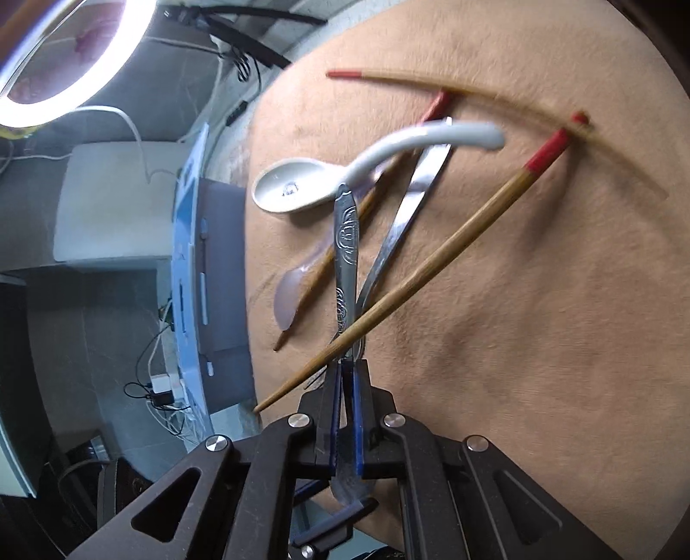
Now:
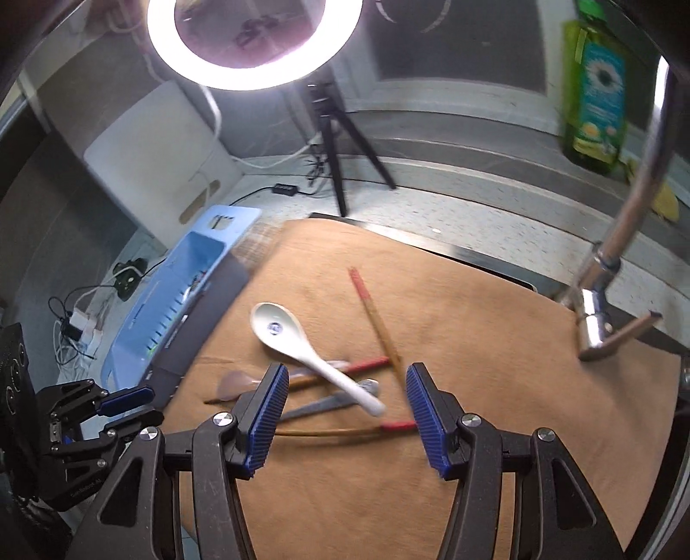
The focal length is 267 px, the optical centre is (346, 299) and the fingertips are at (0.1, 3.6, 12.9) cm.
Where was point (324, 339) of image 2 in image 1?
[353, 145]
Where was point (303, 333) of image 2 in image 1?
[323, 162]
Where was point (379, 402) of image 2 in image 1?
[490, 127]
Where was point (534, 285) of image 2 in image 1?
out of view
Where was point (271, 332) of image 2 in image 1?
[288, 194]
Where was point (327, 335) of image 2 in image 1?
[352, 139]
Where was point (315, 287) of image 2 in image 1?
[305, 119]
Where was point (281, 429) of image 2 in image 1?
[381, 304]
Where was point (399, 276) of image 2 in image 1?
[381, 36]
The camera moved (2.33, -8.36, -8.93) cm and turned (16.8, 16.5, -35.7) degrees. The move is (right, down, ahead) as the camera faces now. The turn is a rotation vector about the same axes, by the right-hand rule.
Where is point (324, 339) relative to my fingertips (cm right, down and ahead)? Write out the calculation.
Match in image 1: (353, 145)
Lens distortion: too large to triangulate
Estimated depth ≈ 25.7 cm
Right of the camera = (x - centre x) × depth / focal length = (324 - 346) × 25.7 / 267 = -2.1 cm
Down from the camera = (y - centre y) × depth / focal length = (339 - 299) × 25.7 / 267 = 3.9 cm
From the fingertips = (right, down, depth) - fingertips = (-2.1, 3.9, 25.7) - (0.1, 3.6, 12.9) = (-2.2, 0.3, 12.8) cm
Is that point where the fingertips would close? no
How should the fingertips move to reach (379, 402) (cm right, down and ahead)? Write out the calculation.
Match in image 1: (490, 127)
Lens distortion: too large to triangulate
Estimated depth ≈ 19.1 cm
Right of the camera ≈ 2.5 cm
Down from the camera ≈ 7.9 cm
From the fingertips = (right, down, depth) - fingertips = (2.5, 7.9, 19.1) - (0.1, 3.6, 12.9) = (2.4, 4.3, 6.2) cm
Is that point where the fingertips would close? no
